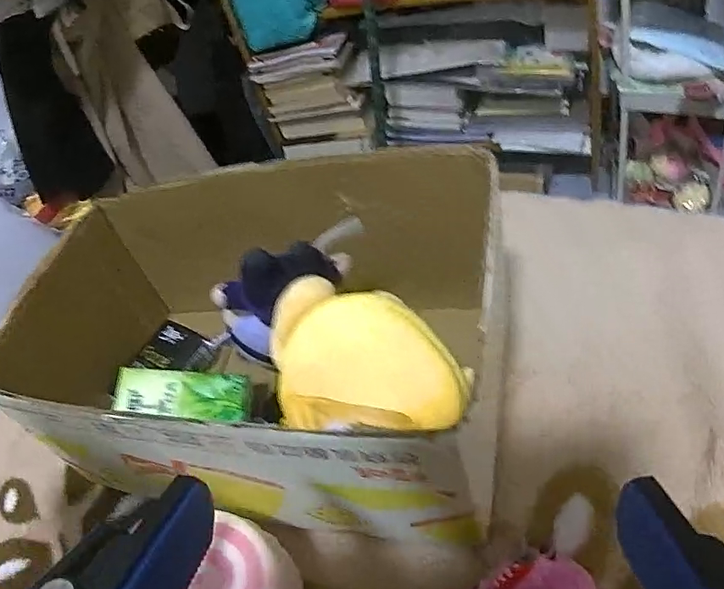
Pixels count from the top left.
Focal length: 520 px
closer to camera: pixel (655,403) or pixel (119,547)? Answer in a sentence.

The closer one is pixel (119,547).

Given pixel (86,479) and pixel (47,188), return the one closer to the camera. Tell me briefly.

Pixel (86,479), it seems.

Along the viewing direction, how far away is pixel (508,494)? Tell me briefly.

Roughly 22.9 cm.

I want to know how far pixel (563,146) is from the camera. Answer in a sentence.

It's roughly 94.2 cm from the lens.

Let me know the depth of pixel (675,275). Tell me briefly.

About 29.2 cm.

